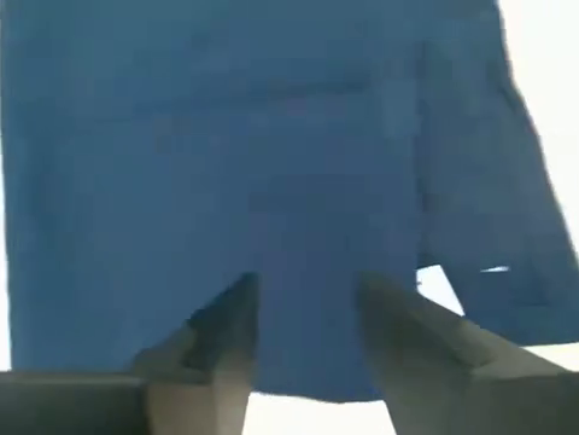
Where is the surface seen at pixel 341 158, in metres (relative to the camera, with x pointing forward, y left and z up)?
(0.163, -0.021, 0.024)

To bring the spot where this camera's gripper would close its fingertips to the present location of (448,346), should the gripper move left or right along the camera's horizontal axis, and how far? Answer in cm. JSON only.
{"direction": "right", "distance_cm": 2.1}

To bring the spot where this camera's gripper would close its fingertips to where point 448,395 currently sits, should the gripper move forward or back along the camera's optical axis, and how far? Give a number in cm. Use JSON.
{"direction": "back", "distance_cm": 4.6}

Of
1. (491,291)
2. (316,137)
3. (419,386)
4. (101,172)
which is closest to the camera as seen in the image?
(419,386)

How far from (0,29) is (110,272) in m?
0.149

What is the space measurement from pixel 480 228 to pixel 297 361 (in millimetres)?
88

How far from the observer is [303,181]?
16.6 cm

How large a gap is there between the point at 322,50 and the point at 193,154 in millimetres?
73

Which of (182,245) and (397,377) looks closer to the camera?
(397,377)

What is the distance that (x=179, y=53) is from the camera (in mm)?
182

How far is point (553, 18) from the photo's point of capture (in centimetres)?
13.8

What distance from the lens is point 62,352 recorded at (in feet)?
0.636

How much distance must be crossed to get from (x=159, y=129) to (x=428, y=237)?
129mm

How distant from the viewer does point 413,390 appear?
0.075 meters

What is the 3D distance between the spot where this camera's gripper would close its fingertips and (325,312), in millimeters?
54

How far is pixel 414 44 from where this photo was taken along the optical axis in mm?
158

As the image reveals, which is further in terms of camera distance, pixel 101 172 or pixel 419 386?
pixel 101 172

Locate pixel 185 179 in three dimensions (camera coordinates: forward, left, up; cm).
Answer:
(17.9, 4.9, 1.8)

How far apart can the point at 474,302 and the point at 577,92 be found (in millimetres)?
80

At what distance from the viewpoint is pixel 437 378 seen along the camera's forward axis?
0.218 ft

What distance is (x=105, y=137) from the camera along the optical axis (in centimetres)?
19.0

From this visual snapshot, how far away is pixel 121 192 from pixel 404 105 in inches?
5.34

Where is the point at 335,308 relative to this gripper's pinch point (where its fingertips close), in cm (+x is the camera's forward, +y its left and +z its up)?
(4.9, -1.4, -1.8)

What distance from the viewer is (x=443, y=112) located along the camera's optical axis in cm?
15.5

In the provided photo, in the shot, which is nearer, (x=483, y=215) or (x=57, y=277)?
(x=483, y=215)

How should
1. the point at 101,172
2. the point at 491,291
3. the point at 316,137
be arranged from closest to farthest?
the point at 491,291 < the point at 316,137 < the point at 101,172

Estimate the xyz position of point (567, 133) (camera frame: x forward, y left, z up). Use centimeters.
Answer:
(13.7, -9.5, 2.9)
